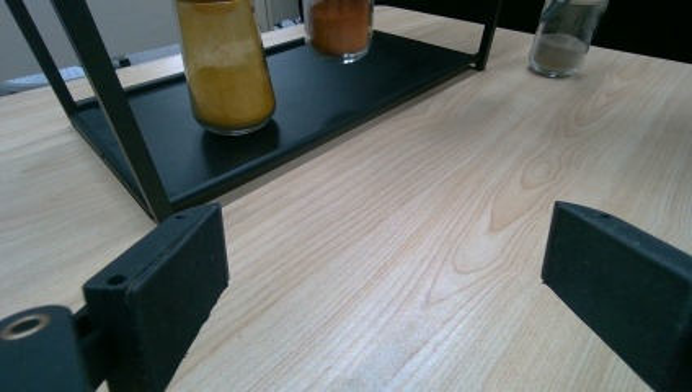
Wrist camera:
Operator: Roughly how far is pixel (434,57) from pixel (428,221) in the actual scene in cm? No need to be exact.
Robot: 30 cm
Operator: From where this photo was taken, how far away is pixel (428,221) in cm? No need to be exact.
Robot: 24 cm
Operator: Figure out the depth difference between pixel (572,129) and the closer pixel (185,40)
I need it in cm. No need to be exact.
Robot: 8 cm
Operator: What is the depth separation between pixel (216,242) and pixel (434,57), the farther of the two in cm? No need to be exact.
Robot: 37 cm
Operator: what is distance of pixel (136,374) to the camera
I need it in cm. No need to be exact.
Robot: 6 cm
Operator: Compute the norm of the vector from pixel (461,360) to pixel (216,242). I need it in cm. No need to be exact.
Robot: 13 cm
